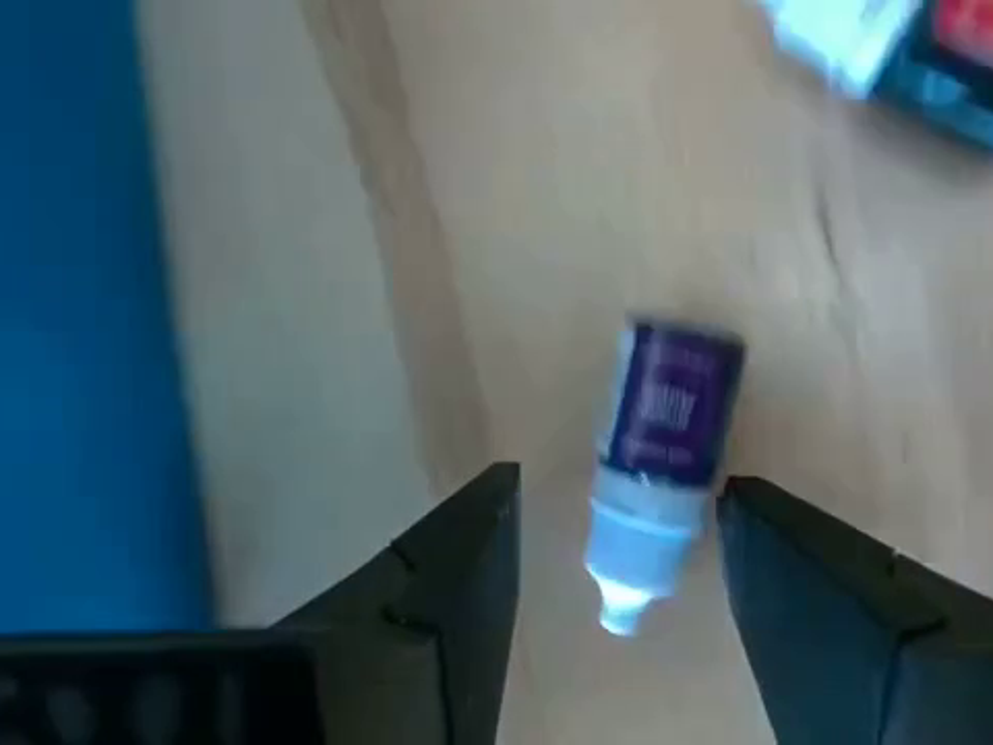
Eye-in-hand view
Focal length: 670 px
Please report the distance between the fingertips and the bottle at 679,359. 2.5 centimetres
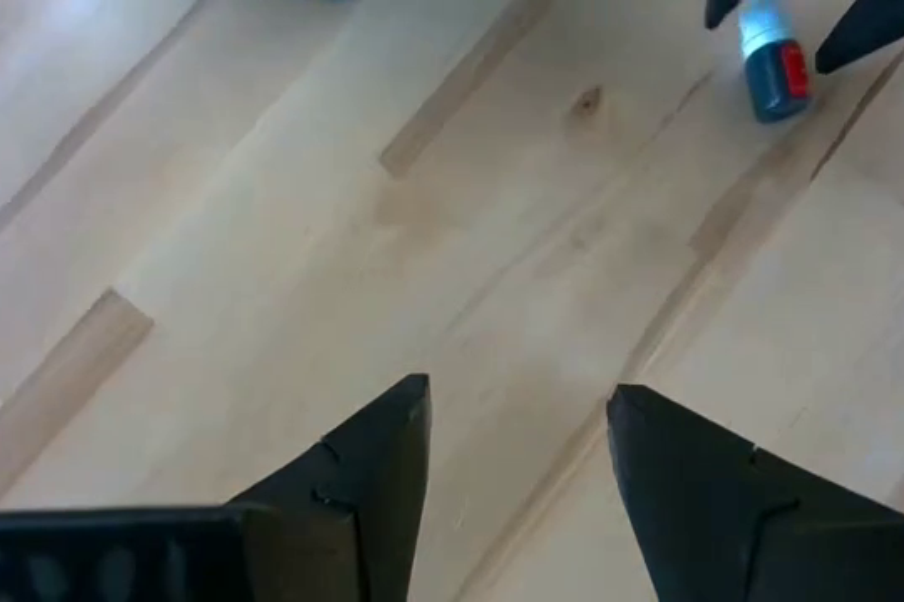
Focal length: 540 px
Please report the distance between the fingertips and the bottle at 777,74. 16.0 centimetres
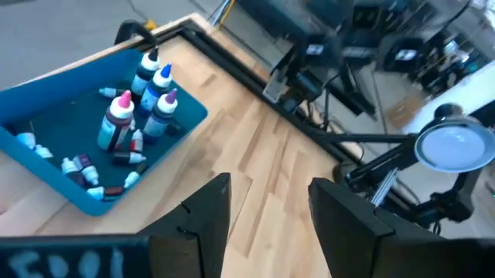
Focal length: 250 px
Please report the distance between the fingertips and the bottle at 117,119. 29.7 centimetres
